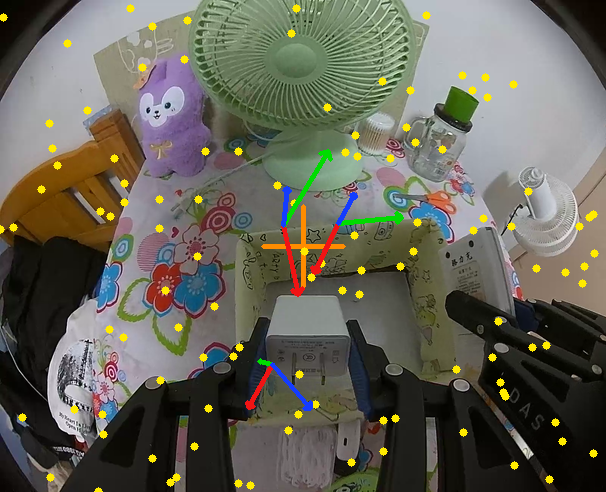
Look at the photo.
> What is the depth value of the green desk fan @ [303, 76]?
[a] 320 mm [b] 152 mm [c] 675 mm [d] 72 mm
[b]
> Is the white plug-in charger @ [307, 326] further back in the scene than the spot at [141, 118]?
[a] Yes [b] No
[b]
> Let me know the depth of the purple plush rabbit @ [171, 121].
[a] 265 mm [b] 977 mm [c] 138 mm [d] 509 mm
[a]
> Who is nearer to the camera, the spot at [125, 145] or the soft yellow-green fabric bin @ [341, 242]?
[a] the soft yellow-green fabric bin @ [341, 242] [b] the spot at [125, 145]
[a]
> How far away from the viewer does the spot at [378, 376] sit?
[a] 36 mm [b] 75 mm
[b]
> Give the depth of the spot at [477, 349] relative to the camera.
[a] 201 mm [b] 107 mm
[b]
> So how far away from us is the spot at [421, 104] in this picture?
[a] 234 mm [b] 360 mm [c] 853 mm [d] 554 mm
[b]
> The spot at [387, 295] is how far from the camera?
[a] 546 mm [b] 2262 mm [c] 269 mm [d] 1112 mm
[c]
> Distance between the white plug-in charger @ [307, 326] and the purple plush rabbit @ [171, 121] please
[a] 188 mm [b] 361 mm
[b]
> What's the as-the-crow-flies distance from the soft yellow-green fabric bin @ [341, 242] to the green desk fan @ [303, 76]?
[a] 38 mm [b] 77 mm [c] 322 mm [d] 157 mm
[d]
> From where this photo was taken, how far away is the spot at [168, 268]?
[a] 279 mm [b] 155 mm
[a]
